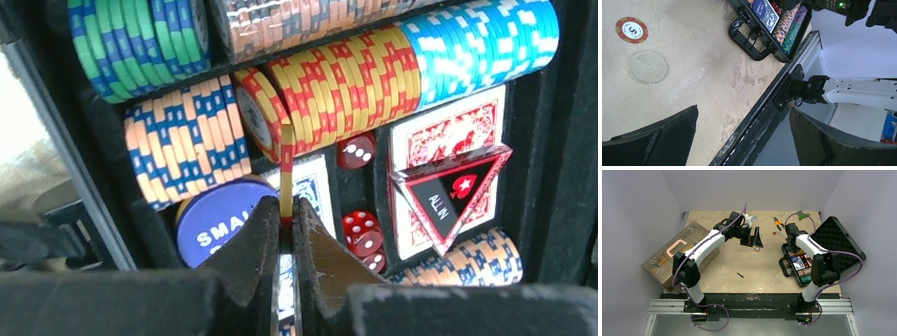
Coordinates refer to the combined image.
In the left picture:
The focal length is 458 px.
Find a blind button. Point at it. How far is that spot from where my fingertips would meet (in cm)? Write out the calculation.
Where the fingertips would meet: pixel (287, 211), depth ~ 14.8 cm
Blind button: pixel (219, 228), depth ~ 18.6 cm
Ahead = object depth - fingertip depth = 18.6 - 14.8 = 3.8 cm
Right of the fingertips ~ -2.8 cm
Down from the fingertips ~ 1.4 cm
Total distance = sqrt(ahead**2 + right**2 + down**2) = sqrt(3.8**2 + (-2.8)**2 + 1.4**2) = 4.9 cm
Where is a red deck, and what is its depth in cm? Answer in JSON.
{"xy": [449, 135], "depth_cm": 22.6}
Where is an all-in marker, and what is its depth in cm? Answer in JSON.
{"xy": [449, 192], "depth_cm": 23.3}
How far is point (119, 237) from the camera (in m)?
0.153
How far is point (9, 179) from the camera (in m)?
0.181
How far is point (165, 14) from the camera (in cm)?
13.2
